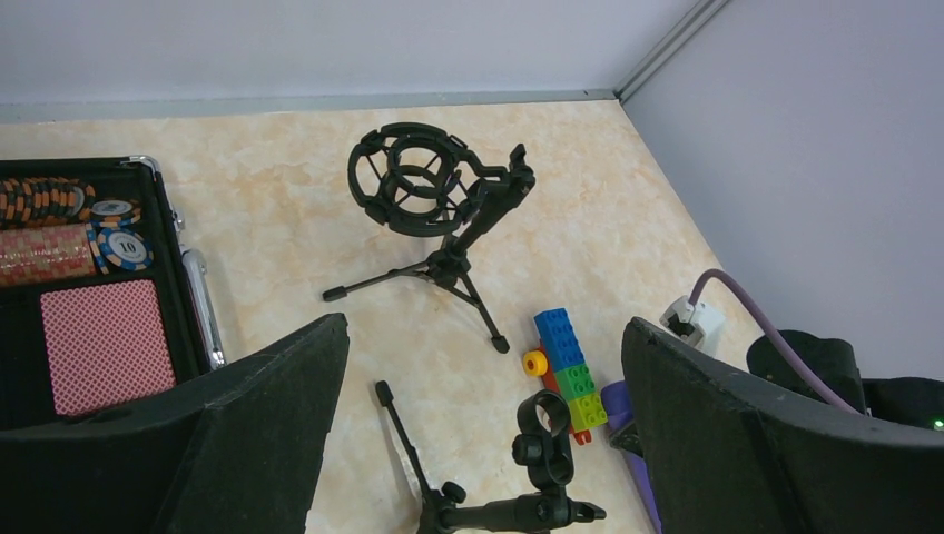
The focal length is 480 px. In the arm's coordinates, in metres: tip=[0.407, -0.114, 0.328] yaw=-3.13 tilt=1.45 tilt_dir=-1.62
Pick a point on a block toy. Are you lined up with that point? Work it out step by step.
Block toy: pixel (552, 362)
Spot straight below the gripper: (305, 476)
Gap right in the picture ≈ 0.227 m
Gap up in the picture ≈ 0.126 m
Picture right, in the arm's axes = (cos(yaw), sin(yaw)) = (cos(-3.13), sin(-3.13)) = (-1.000, -0.012)
Picture up, in the arm's axes = (-sin(yaw), cos(yaw)) = (0.012, -1.000)
Move = gap right × picture right + gap up × picture up = 0.227 × (-1.000, -0.012) + 0.126 × (0.012, -1.000) = (-0.225, -0.129) m
Target = tip + move = (0.407, -0.114) + (-0.225, -0.129) = (0.182, -0.243) m
Length of the move = √((-0.225)² + (-0.129)²) = 0.259 m
Lined up (within 0.02 m)? 0.259 ≥ 0.02, so no
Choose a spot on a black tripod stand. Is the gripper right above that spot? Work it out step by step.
Black tripod stand: pixel (542, 511)
Spot straight below the gripper: (305, 476)
Gap right in the picture ≈ 0.108 m
Gap up in the picture ≈ -0.035 m
Picture right, in the arm's axes = (cos(yaw), sin(yaw)) = (cos(-3.13), sin(-3.13)) = (-1.000, -0.012)
Picture up, in the arm's axes = (-sin(yaw), cos(yaw)) = (0.012, -1.000)
Move = gap right × picture right + gap up × picture up = 0.108 × (-1.000, -0.012) + (-0.035) × (0.012, -1.000) = (-0.108, 0.034) m
Target = tip + move = (0.407, -0.114) + (-0.108, 0.034) = (0.299, -0.080) m
Length of the move = √((-0.108)² + 0.034²) = 0.113 m
Lined up (within 0.02 m)? 0.113 ≥ 0.02, so no
